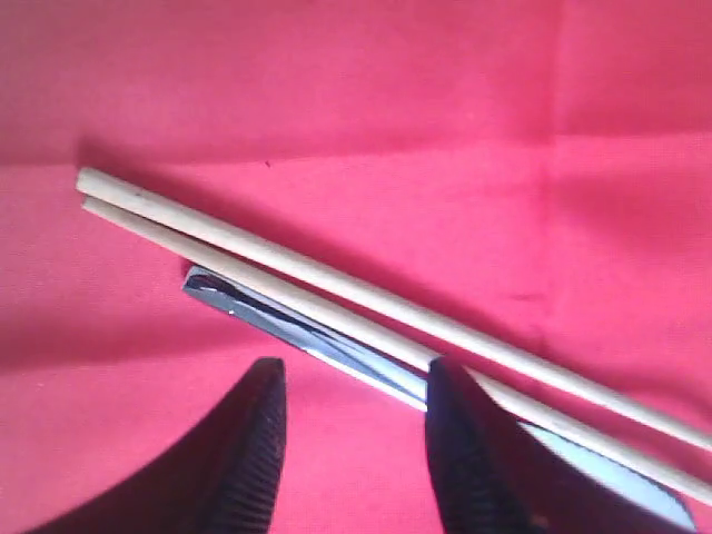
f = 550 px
I need the approach-axis distance from the fingertips to the cloth @ [497, 161]. (in cm)
~5.9 centimeters
How far do I shift left or right to line up with the cloth @ [497, 161] (cm)?
4.2 centimeters right
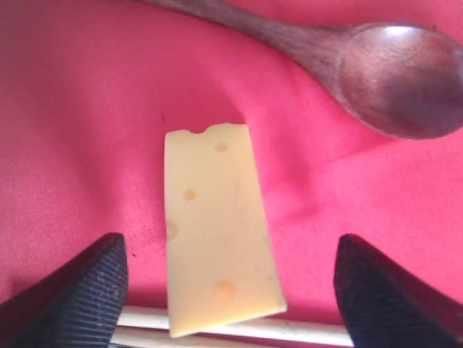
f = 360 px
How far do I shift left or right to line up with the yellow cheese wedge @ [222, 278] (cm)?
0.4 centimeters left
